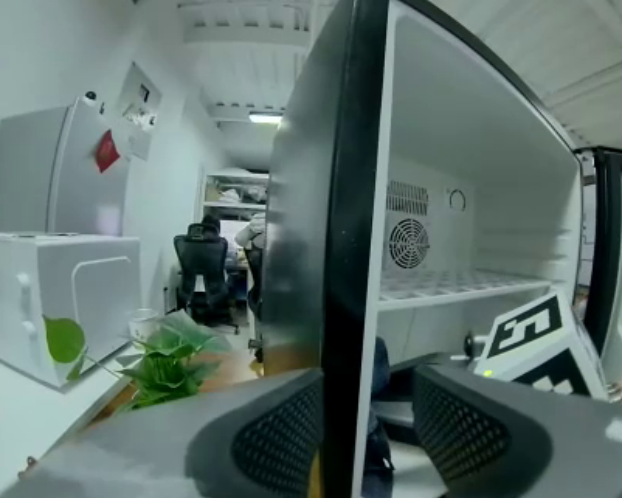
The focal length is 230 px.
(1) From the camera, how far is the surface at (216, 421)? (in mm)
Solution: 60 millimetres
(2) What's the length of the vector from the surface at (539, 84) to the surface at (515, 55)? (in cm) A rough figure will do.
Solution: 56 centimetres
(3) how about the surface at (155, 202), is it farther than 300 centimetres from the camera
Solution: no
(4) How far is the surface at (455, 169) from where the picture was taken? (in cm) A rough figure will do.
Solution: 35 centimetres
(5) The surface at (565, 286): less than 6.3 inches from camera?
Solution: no
